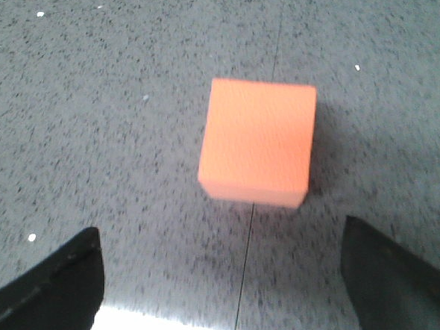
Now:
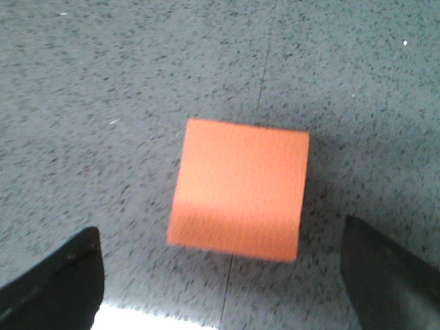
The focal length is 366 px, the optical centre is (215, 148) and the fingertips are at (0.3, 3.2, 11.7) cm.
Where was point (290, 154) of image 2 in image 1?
[299, 107]
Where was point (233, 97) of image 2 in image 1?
[249, 72]
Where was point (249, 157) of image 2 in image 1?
[264, 111]
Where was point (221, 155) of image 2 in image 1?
[241, 107]
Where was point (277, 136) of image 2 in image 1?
[288, 90]
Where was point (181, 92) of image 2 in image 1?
[204, 69]
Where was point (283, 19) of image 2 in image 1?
[292, 3]
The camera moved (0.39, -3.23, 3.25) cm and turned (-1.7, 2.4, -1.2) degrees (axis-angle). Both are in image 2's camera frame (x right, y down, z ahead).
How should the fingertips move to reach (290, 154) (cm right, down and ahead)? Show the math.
Match in image 1: (299, 107)
Lens distortion: small
Without the rotation = (299, 107) rotated by (1.7, -2.4, 1.2) degrees = (284, 98)
Parallax in y = 98 − 154 = -56 px
Pixels from centre = 98 − 148 = -50 px
Depth = (focal length × move down − pixels from centre × move ahead) / parallax = (366 × (-3.23) − (-50) × 3.25) / (-56) = (-1182.18 − (-162.5)) / (-56) = -1019.68 / (-56) = 18.2 cm
Right of the camera = (x − centre x) × depth / focal length = (290 − 215) × 18.2 / 366 = 3.7 cm
Down from the camera = (y − centre y) × depth / focal length = (154 − 148) × 18.2 / 366 = 0.3 cm
Offset = (right, down, depth) − fingertips = (3.7, 0.3, 18.2) − (0.3, 3.2, 11.7) = (3.4, -2.9, 6.5) cm
Would the fingertips close on that exact spot? no
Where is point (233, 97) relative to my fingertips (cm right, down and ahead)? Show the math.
Match in image 1: (249, 72)
Lens distortion: small
Without the rotation = (249, 72) rotated by (1.7, -2.4, 1.2) degrees = (235, 61)
Parallax in y = 61 − 97 = -36 px
Pixels from centre = 61 − 148 = -87 px
Depth = (focal length × move down − pixels from centre × move ahead) / parallax = (366 × (-3.23) − (-87) × 3.25) / (-36) = (-1182.18 − (-282.75)) / (-36) = -899.43 / (-36) = 25.0 cm
Right of the camera = (x − centre x) × depth / focal length = (233 − 215) × 25.0 / 366 = 1.2 cm
Down from the camera = (y − centre y) × depth / focal length = (97 − 148) × 25.0 / 366 = -3.5 cm
Offset = (right, down, depth) − fingertips = (1.2, -3.5, 25.0) − (0.3, 3.2, 11.7) = (0.9, -6.7, 13.3) cm
Would the fingertips close on that exact spot? no
